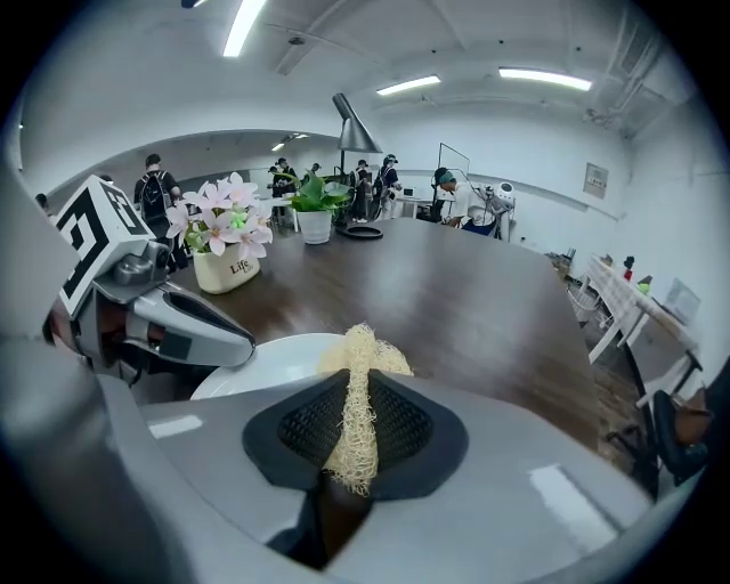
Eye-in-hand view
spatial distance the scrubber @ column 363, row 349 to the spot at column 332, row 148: 629.7 cm
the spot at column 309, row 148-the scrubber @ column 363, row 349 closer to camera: the scrubber @ column 363, row 349
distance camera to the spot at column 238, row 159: 363.0 cm
